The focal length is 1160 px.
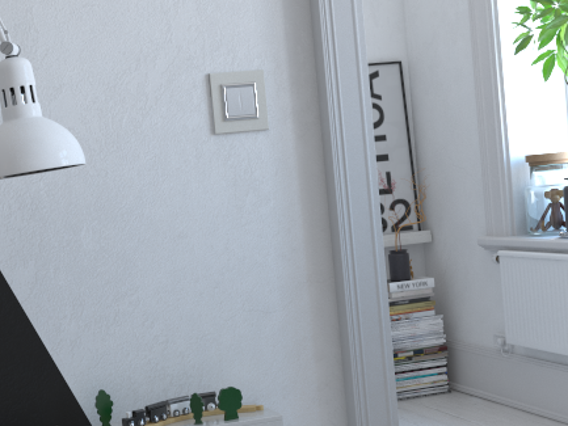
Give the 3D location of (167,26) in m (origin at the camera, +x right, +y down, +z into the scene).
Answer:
(-0.25, -0.39, 2.44)

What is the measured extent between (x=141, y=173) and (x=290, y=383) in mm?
564

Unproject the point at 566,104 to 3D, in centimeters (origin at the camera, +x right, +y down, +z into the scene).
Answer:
(120, -46, 512)

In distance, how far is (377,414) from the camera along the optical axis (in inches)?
101

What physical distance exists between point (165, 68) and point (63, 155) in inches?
18.4

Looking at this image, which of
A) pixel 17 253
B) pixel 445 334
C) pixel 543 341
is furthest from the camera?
pixel 445 334

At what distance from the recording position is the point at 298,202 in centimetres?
254

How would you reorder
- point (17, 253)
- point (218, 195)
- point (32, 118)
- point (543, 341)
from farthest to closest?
point (543, 341)
point (218, 195)
point (17, 253)
point (32, 118)

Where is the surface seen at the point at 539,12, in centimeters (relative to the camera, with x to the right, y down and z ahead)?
(101, -79, 476)

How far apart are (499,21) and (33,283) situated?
10.4ft

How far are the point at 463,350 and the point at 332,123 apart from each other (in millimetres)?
3172

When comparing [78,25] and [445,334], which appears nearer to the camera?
[78,25]

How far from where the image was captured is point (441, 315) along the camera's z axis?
5.52 m

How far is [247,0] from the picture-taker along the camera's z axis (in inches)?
98.5

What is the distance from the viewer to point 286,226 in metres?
2.53

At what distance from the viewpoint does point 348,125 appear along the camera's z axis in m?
2.53

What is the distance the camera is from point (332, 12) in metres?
2.52

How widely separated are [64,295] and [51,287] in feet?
0.10

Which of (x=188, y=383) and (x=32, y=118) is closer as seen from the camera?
(x=32, y=118)

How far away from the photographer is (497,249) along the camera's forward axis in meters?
5.11

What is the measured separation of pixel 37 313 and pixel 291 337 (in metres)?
0.56

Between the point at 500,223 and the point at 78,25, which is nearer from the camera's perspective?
the point at 78,25

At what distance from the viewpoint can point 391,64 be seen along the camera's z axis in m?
5.73
